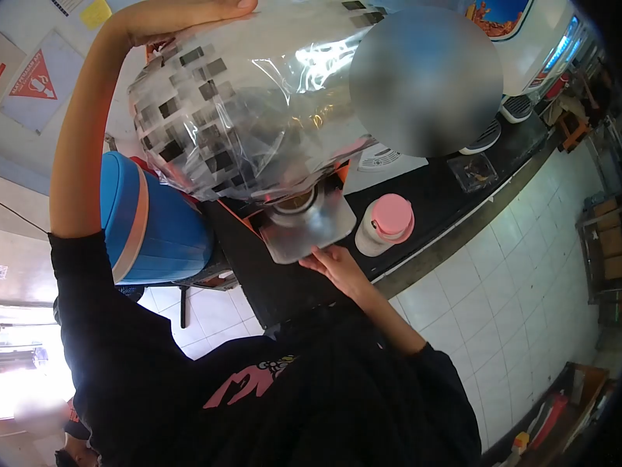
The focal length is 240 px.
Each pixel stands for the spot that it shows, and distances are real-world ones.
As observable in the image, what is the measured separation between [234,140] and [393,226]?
333 millimetres

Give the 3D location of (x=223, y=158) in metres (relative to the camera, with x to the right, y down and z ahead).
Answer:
(-0.052, -0.045, 0.132)

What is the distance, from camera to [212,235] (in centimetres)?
80.0

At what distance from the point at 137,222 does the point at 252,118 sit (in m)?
0.439

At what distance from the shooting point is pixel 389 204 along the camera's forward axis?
0.392 meters

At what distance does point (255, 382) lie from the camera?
0.204m

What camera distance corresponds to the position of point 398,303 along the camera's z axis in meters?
1.370

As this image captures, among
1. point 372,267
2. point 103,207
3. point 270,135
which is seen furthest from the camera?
point 372,267

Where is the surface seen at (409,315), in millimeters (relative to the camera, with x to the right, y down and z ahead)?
(627, 505, 1343)

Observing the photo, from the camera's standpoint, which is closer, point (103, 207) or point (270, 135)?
point (270, 135)

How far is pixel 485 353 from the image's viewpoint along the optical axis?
1242mm

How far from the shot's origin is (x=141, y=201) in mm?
416

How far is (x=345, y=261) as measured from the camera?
416mm

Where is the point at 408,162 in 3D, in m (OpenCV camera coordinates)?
(0.300, -0.214, 0.662)

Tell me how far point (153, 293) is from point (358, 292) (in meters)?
1.656

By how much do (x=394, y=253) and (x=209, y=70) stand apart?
2.047ft

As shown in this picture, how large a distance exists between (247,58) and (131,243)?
466mm

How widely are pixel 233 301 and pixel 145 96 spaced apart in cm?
149.1

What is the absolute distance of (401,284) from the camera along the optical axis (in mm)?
1372

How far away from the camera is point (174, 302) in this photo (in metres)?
1.421

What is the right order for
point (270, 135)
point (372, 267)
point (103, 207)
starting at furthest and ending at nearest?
point (372, 267) > point (103, 207) > point (270, 135)

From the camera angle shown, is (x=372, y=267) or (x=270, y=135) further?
(x=372, y=267)
